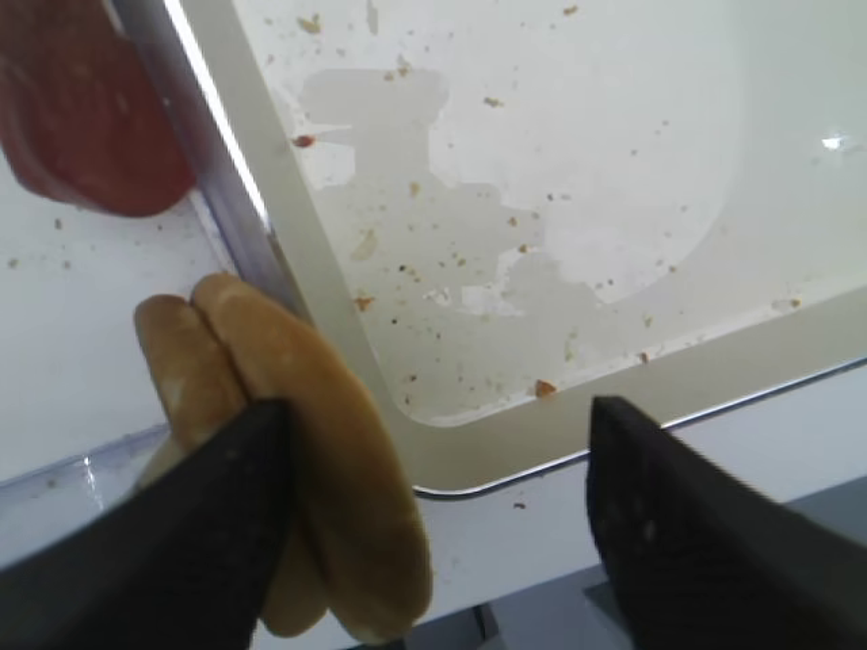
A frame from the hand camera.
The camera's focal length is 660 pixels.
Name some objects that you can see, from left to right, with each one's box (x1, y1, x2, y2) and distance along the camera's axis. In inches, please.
1. red plastic object: [0, 0, 195, 217]; 5.4 in
2. orange-brown sausage: [135, 295, 326, 635]; 5.0 in
3. white tray: [137, 0, 867, 496]; 7.6 in
4. orange-brown sausage: [192, 275, 432, 643]; 4.7 in

